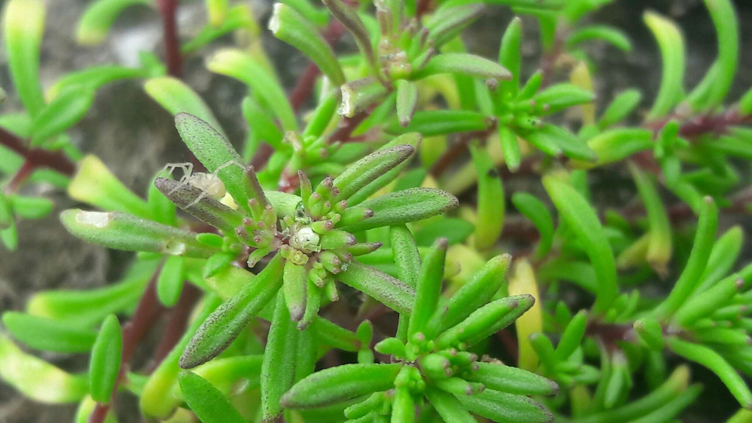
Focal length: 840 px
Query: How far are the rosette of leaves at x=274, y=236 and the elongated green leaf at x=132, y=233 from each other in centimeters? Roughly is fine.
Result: ~2 centimetres
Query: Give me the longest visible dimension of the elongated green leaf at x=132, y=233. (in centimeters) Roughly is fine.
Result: It's 2 centimetres long.
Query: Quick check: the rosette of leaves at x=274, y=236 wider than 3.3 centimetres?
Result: yes
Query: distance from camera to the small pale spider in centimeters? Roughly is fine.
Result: I'd estimate 9 centimetres.
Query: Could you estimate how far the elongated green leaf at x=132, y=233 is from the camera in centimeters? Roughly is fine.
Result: It's 10 centimetres away.
